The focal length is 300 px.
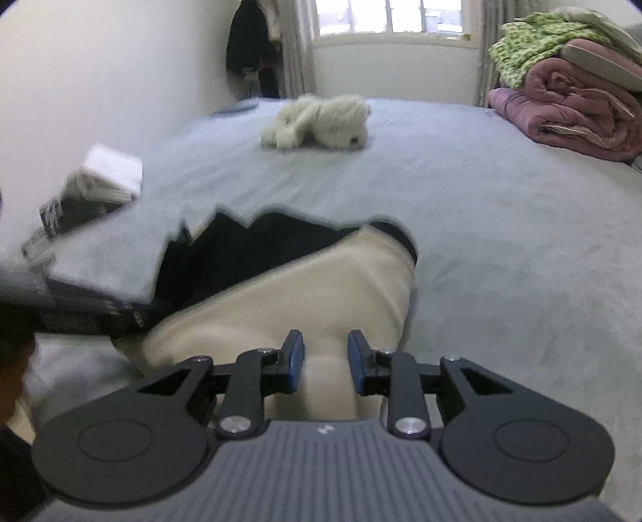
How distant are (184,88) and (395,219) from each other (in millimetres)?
2253

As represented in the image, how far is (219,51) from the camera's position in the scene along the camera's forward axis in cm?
197.0

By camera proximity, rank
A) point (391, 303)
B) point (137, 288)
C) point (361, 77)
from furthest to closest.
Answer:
1. point (361, 77)
2. point (137, 288)
3. point (391, 303)

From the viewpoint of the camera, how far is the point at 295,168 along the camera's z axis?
536mm

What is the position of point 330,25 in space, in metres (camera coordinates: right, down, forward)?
(0.054, -2.203, 2.075)

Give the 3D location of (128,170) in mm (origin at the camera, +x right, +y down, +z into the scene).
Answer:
(-454, -222, 557)

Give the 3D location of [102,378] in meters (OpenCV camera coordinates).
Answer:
(-0.187, 0.093, 0.187)

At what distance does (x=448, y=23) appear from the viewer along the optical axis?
175.1cm

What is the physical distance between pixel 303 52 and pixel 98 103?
69.32 inches

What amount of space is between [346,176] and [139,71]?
75.66 inches

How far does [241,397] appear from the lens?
0.07 meters

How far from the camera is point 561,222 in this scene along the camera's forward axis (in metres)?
0.31

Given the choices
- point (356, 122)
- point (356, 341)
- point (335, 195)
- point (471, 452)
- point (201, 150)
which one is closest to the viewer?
point (471, 452)

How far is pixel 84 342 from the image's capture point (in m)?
0.22

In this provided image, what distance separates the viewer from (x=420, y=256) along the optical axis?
0.935ft

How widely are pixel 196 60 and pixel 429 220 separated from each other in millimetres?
2437

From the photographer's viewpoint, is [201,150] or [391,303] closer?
[391,303]

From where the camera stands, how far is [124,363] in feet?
0.66

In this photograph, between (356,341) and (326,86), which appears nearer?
(356,341)

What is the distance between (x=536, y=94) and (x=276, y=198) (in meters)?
0.89

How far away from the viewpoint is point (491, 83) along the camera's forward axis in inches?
66.50

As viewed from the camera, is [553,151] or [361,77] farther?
[361,77]

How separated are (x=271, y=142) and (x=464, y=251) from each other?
1.722 feet
